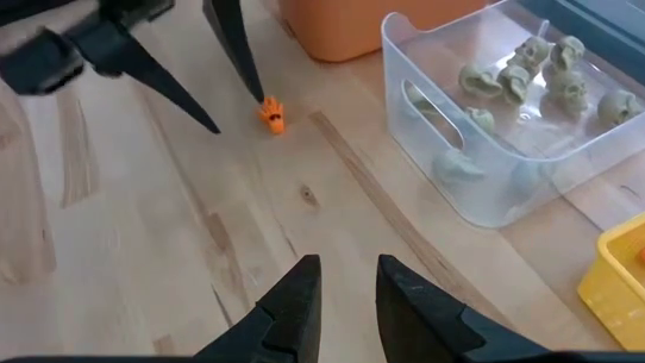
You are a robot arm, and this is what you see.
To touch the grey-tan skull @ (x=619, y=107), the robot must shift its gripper 197 millimetres to the right, 31 millimetres up and 179 millimetres forward.
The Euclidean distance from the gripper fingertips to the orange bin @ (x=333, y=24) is 250 millimetres.
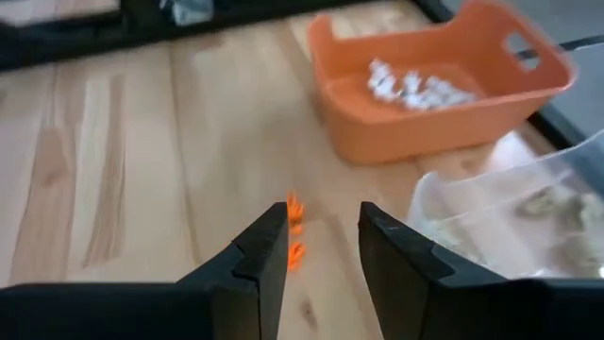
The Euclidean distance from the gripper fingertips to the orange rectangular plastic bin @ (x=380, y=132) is 142 millimetres.
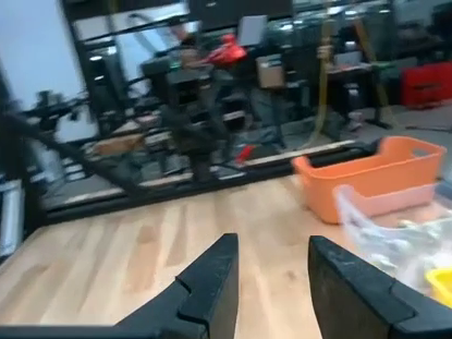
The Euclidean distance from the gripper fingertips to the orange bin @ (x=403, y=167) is 435 millimetres.
